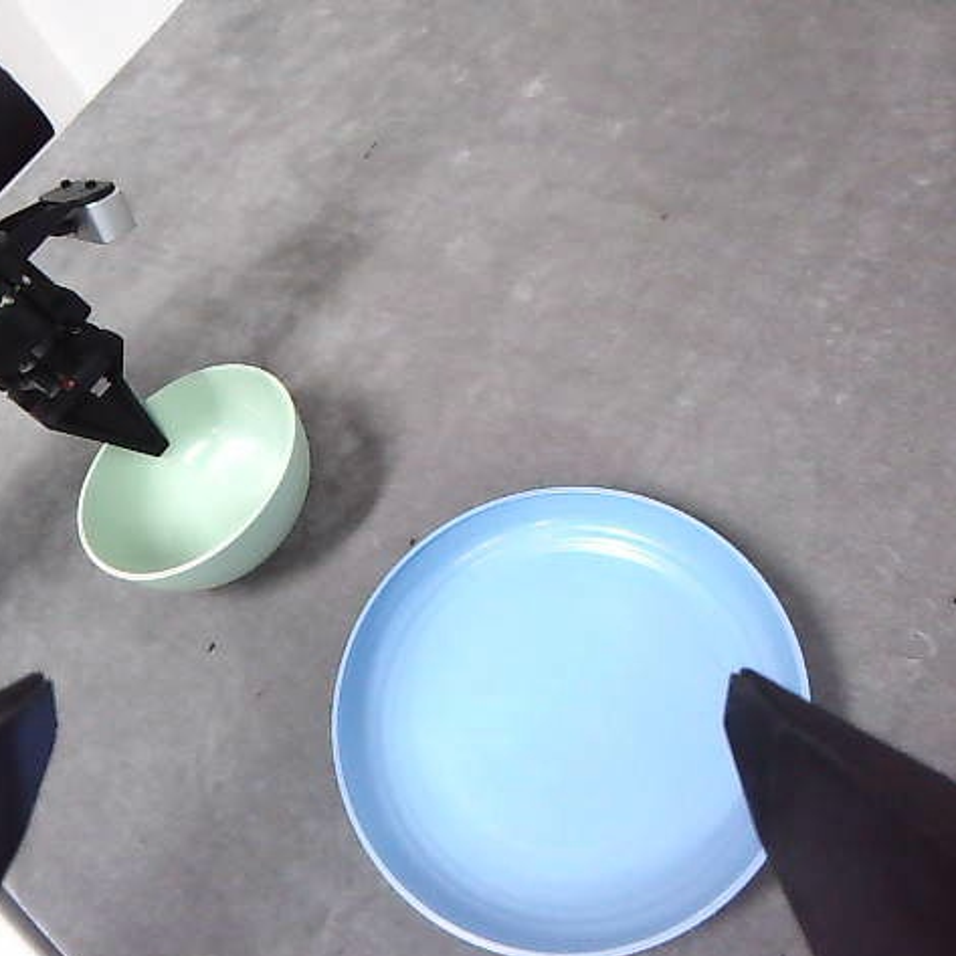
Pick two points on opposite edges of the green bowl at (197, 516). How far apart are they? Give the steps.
Real size ≈ 13.0 cm
Opposite edges: (118, 575), (286, 393)
Size in pixels = sqrt((286 - 118)^2 + (575 - 393)^2) = 248 px
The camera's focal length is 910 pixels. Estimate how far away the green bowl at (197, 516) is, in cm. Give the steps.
Distance = focal length * real size / size in pixels = 910 * 13.0 / 248 = 47.7 cm
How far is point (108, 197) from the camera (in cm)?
45.5
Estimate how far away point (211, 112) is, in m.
0.755
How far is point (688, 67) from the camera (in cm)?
58.1
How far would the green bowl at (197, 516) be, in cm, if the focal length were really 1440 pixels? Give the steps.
Distance = focal length * real size / size in pixels = 1440 * 13.0 / 248 = 75.5 cm
